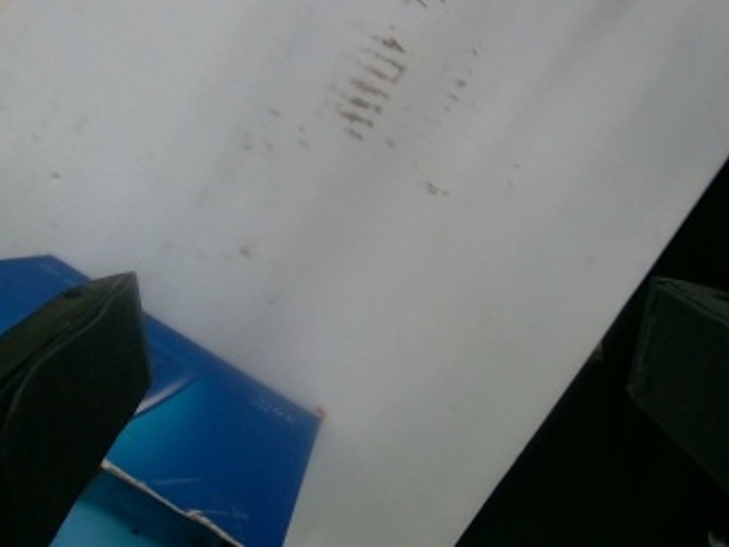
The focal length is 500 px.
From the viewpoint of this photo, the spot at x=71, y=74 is thirty-five centimetres away.
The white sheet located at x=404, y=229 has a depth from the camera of thirty-six centimetres.
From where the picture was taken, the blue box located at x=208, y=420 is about twenty-nine centimetres away.
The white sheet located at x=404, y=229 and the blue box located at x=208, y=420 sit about eighteen centimetres from each other.
